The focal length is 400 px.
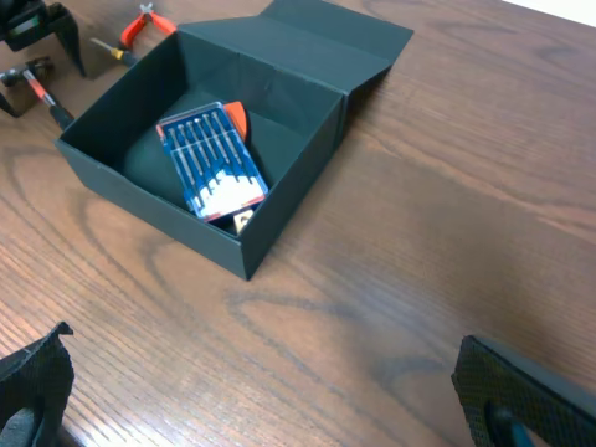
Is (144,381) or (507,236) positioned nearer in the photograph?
(144,381)

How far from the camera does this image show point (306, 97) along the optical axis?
39.8 cm

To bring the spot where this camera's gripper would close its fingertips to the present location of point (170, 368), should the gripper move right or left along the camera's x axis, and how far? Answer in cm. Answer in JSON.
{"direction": "left", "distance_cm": 9.5}

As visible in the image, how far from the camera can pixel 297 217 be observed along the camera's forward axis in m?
0.399

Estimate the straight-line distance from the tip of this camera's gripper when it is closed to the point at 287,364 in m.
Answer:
0.249

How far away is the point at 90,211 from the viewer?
388 millimetres

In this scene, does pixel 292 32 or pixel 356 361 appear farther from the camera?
pixel 292 32

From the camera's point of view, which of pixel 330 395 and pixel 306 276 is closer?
pixel 330 395

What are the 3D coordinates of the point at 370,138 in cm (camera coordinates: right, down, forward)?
(7.9, -9.4, 45.6)

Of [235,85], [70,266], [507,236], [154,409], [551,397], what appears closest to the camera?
[551,397]

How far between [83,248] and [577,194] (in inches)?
19.50

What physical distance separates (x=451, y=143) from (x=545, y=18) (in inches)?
11.24

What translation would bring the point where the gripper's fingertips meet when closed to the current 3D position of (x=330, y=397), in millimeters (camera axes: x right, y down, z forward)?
(35, 103, 226)

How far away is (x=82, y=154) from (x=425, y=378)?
0.336 meters

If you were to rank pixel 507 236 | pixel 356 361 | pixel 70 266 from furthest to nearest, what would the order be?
pixel 507 236, pixel 70 266, pixel 356 361

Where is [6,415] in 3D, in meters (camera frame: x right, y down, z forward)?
(-0.052, 0.035, 0.067)

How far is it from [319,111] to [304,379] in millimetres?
250

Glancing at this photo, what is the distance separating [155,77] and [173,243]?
0.598ft

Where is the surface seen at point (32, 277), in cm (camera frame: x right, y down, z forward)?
(-24.6, 5.0, 35.1)

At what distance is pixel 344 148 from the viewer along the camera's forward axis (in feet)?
1.466

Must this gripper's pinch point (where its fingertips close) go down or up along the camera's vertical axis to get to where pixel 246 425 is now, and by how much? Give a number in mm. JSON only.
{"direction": "down", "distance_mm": 120}

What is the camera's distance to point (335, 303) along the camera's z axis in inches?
14.14

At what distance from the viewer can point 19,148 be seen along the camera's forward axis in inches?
16.61

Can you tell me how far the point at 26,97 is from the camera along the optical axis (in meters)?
0.459

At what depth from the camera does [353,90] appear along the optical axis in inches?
15.13

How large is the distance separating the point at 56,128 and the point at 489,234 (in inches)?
18.83

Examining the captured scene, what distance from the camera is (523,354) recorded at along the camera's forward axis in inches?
13.74
